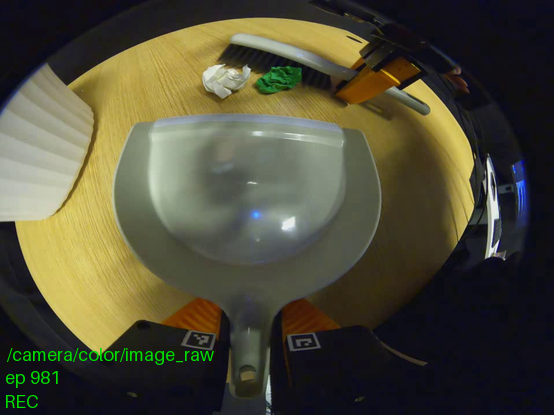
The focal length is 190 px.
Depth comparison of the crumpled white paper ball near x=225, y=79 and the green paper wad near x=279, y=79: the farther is the green paper wad.
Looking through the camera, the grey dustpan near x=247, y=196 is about 14 centimeters away.
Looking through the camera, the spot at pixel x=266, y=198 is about 14 centimeters away.
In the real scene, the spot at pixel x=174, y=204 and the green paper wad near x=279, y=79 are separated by 16 centimeters, point to point.
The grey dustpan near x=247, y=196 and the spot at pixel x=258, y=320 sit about 10 centimeters from each other.
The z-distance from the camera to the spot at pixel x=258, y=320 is 9 centimeters.
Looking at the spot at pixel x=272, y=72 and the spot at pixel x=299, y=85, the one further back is the spot at pixel x=299, y=85.
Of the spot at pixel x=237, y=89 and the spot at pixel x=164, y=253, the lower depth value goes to the spot at pixel x=164, y=253.
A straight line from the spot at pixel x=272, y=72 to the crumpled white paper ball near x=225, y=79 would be 5 centimeters long.
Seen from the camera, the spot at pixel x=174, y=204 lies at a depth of 13 centimeters.
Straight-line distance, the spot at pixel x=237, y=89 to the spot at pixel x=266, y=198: 13 centimeters.
